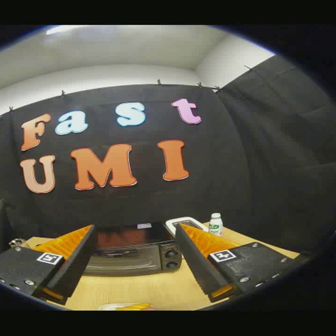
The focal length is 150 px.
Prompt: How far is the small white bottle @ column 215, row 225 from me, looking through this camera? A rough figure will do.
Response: 0.57m

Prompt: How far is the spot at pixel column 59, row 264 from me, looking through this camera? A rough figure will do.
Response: 0.05m

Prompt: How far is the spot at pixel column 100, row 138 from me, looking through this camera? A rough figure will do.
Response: 0.87m

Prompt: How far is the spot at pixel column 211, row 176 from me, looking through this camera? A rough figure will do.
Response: 1.03m

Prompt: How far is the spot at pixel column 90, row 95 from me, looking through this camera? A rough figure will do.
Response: 0.92m

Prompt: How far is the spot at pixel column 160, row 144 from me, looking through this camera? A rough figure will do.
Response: 0.97m

